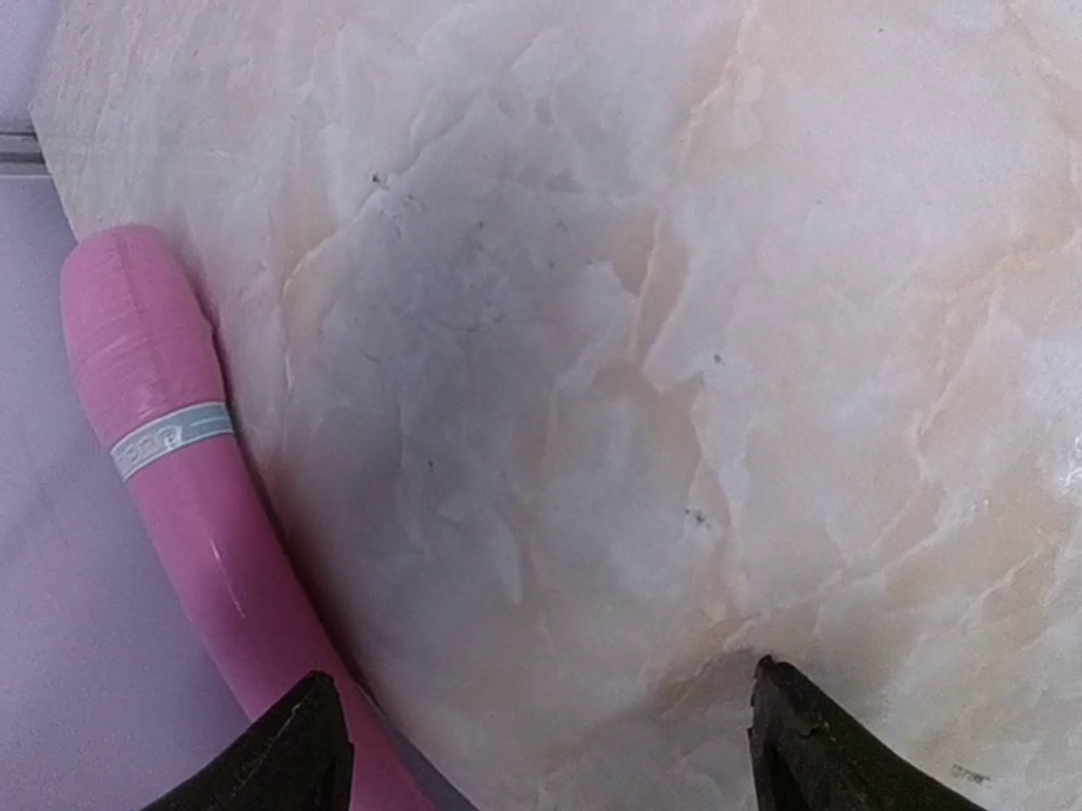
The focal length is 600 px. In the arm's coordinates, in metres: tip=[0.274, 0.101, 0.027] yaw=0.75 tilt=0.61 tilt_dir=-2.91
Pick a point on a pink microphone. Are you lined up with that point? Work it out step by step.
Pink microphone: at (137, 330)
Going straight down, the gripper lands at: (603, 647)
Gap right in the image ≈ -0.123 m
Gap up in the image ≈ 0.066 m
Image right, in the arm's axes = (cos(yaw), sin(yaw)) = (cos(0.75), sin(0.75)) = (0.732, 0.682)
Image up, in the arm's axes = (-sin(yaw), cos(yaw)) = (-0.682, 0.732)
Move = gap right × image right + gap up × image up = -0.123 × (0.732, 0.682) + 0.066 × (-0.682, 0.732) = (-0.135, -0.036) m
Target = tip + move = (0.274, 0.101) + (-0.135, -0.036) = (0.139, 0.065) m
Length of the move = √((-0.135)² + (-0.036)²) = 0.140 m
Lined up (within 0.02 m)? 0.140 ≥ 0.02, so no
